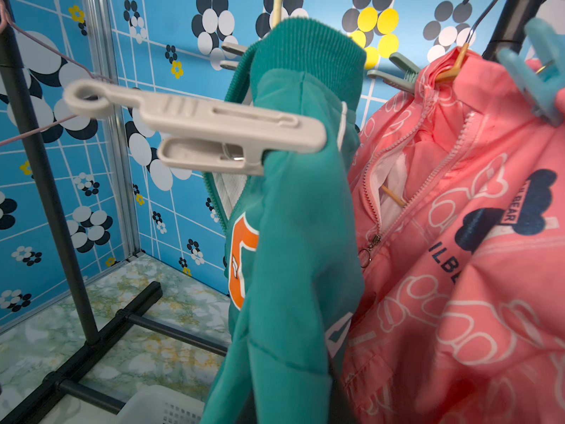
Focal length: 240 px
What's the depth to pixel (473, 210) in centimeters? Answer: Roughly 14.9 centimetres.
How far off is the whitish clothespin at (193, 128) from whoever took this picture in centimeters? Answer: Roughly 7.5 centimetres.
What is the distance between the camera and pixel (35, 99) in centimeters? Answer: Roughly 58.2 centimetres.
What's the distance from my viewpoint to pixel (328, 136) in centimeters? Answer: Roughly 8.5 centimetres.
